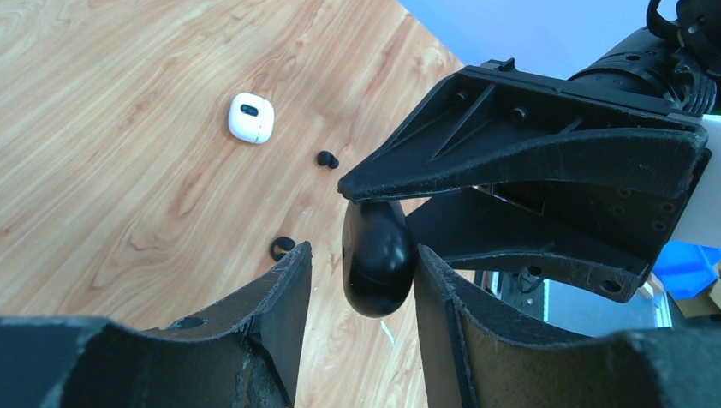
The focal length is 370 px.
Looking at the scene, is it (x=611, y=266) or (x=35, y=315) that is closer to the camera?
(x=611, y=266)

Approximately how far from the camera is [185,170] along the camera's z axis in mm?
349

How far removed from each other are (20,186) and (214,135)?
156mm

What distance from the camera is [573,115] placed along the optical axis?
134 mm

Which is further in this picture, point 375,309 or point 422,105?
point 422,105

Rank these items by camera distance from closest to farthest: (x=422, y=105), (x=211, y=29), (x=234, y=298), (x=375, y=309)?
(x=234, y=298) < (x=375, y=309) < (x=422, y=105) < (x=211, y=29)

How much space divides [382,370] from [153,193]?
0.28 m

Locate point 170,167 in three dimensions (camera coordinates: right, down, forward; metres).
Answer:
(-0.175, -0.033, 0.342)

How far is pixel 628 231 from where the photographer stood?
0.499ft

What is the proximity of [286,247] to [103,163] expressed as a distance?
172 mm

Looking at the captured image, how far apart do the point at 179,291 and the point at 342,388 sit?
0.18 meters

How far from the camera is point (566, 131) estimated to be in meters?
0.13

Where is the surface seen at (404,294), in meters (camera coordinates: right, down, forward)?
(0.016, 0.033, 0.136)

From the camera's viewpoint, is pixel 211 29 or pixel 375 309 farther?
pixel 211 29

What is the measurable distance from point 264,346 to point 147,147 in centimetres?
32.8

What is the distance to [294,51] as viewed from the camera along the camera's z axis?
0.48 metres

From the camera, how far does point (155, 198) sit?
12.82 inches

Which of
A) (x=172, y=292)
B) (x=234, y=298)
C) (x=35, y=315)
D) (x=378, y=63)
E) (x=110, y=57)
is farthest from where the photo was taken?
(x=378, y=63)

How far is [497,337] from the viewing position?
6.3cm

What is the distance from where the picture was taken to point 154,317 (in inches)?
11.55

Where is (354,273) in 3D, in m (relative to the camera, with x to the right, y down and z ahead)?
(-0.002, 0.025, 0.132)

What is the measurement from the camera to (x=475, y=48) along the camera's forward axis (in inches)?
28.45

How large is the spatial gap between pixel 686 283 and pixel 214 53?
103.4 centimetres
